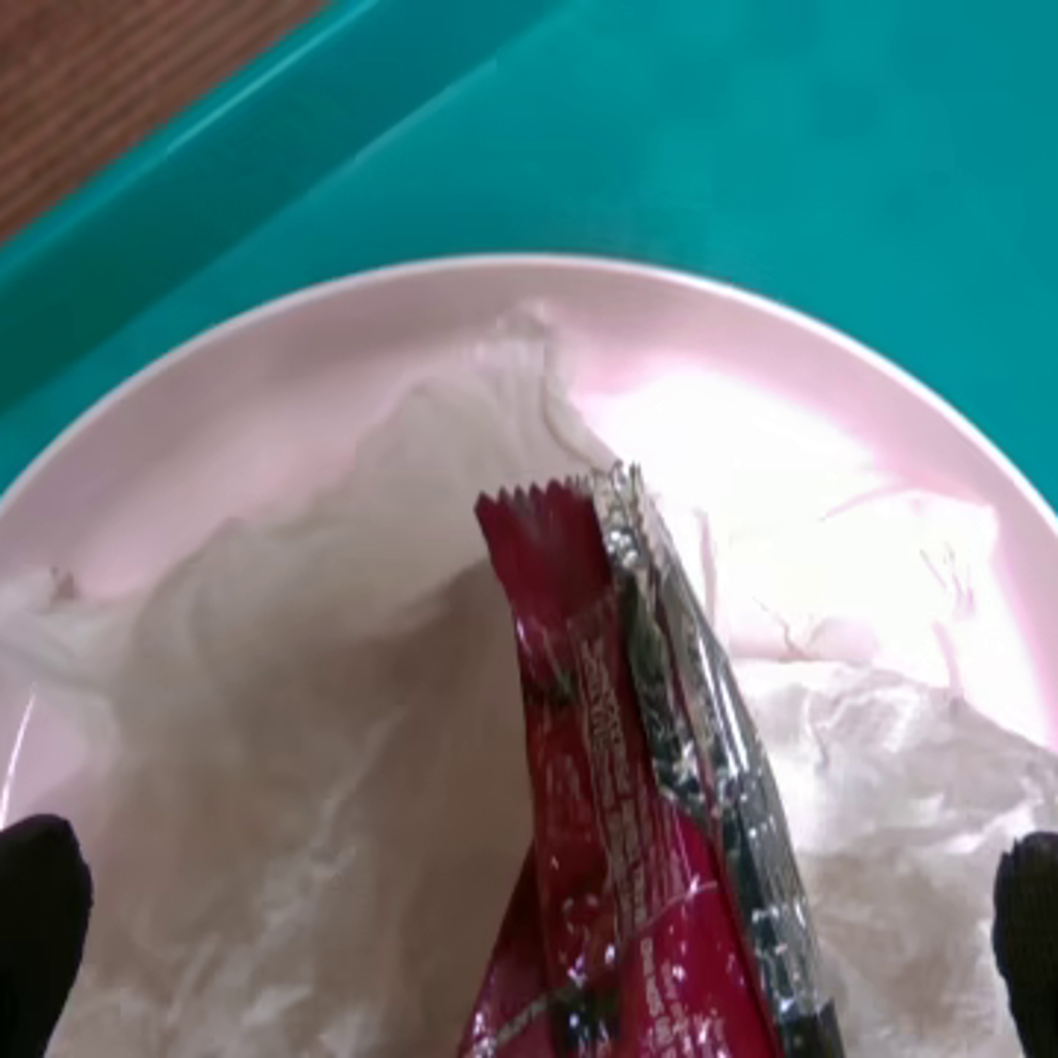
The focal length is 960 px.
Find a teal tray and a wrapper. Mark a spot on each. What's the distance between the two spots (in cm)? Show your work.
Teal tray: at (1035, 186), depth ≈ 15.4 cm
Wrapper: at (671, 894), depth ≈ 9.9 cm
Difference in the image plane ≈ 11.5 cm
Depth difference = 15.4 − 9.9 = 5.5 cm
Distance = √(difference in the image plane² + depth difference²) = √(11.5² + 5.5²) = 12.7 cm
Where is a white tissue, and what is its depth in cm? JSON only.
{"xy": [286, 689], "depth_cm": 13.8}
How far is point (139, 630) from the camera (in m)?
0.138
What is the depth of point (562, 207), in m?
0.153
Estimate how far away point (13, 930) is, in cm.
8.2
